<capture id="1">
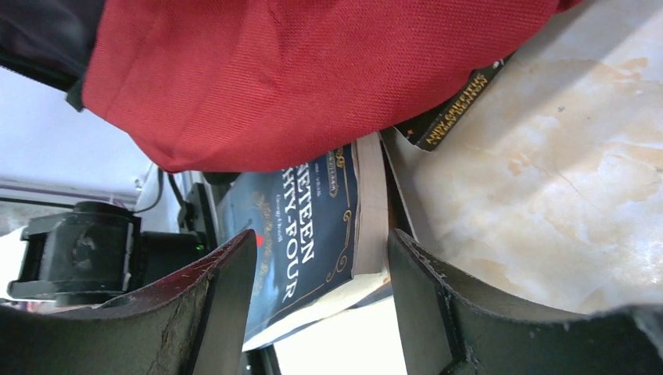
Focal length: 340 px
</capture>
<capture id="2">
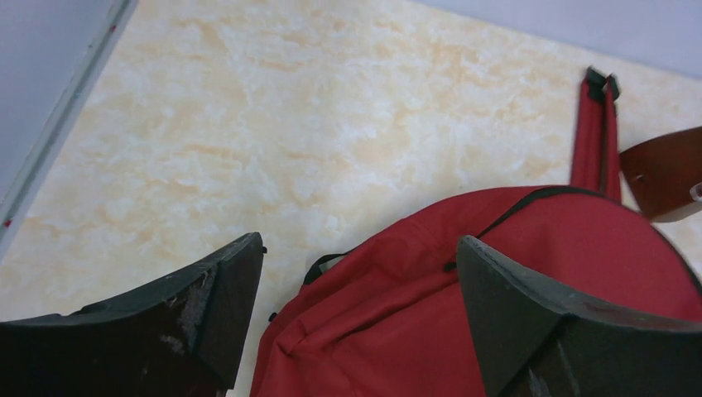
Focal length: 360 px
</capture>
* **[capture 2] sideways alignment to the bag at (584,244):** right 0.22 m
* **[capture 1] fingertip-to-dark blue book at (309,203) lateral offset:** left 0.01 m
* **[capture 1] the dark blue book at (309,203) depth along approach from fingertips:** 0.04 m
